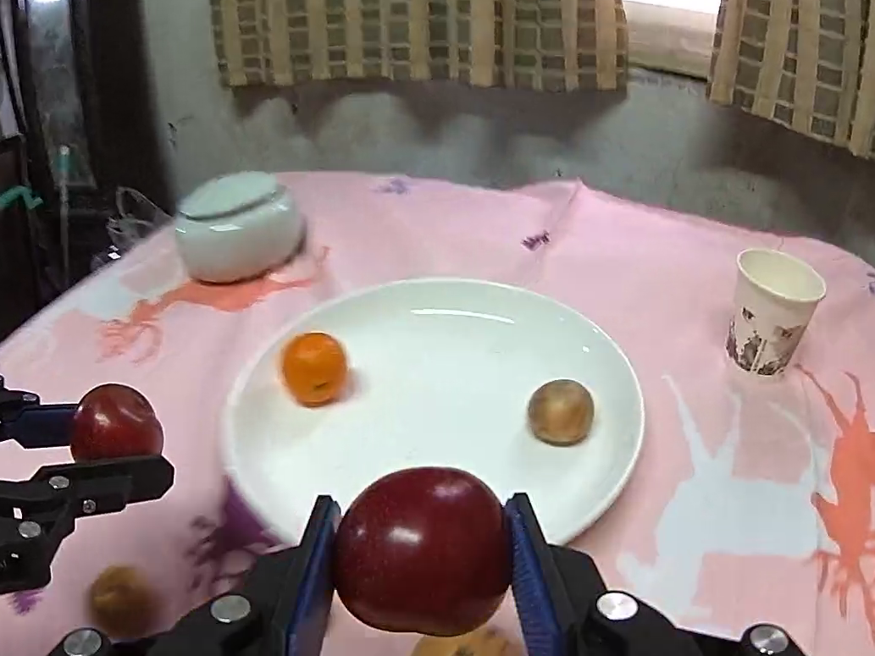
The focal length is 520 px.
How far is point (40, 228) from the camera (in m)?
1.38
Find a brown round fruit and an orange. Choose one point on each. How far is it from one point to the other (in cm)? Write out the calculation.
Brown round fruit: pixel (562, 407), depth: about 29.4 cm
Orange: pixel (312, 357), depth: about 32.6 cm
Gap across the image: about 15.3 cm
Depth gap = 32.6 - 29.4 = 3.2 cm
Total distance = sqrt(gap across the image^2 + depth gap^2) = sqrt(15.3^2 + 3.2^2) = 15.6 cm
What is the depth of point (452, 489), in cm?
11.1
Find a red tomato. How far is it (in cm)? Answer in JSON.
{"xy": [115, 422], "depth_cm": 16.6}
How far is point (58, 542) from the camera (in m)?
0.12
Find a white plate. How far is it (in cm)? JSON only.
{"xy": [449, 361], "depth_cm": 37.3}
